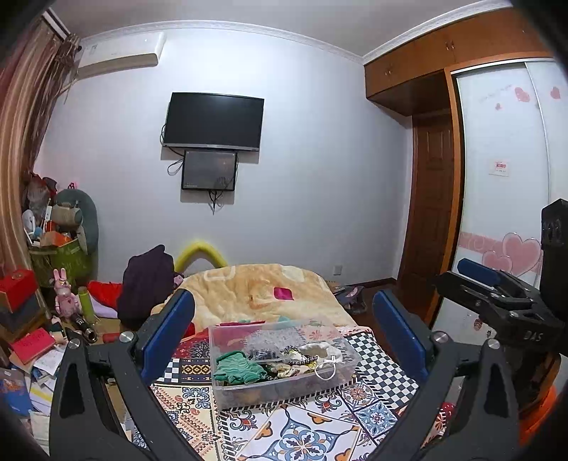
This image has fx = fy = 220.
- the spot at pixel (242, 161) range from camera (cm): 160.2
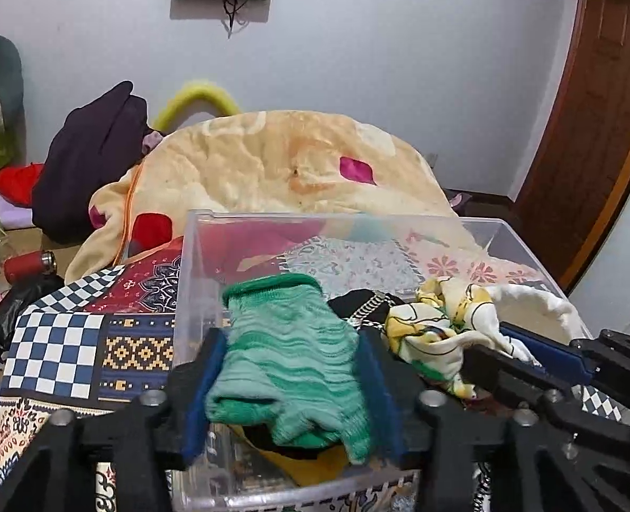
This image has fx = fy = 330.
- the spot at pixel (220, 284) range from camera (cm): 22.3
